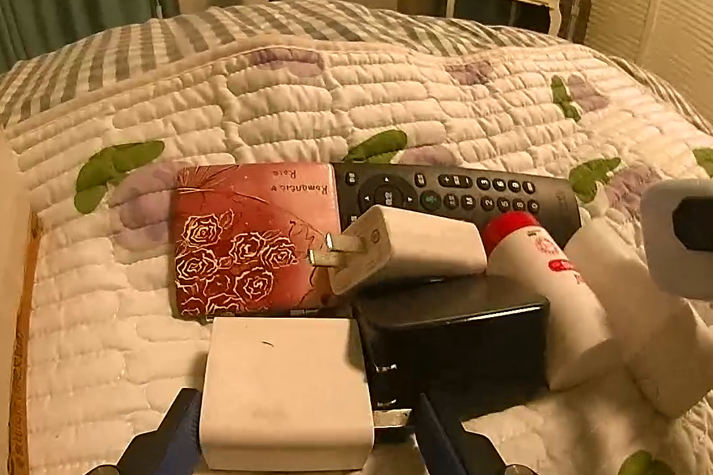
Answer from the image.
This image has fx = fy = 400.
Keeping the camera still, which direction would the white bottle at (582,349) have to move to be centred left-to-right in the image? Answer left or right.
Left
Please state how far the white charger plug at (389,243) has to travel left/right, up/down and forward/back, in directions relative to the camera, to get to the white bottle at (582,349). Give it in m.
Right: 0.069 metres, then down: 0.035 metres, then back: 0.011 metres
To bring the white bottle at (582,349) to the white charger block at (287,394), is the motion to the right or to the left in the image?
Left
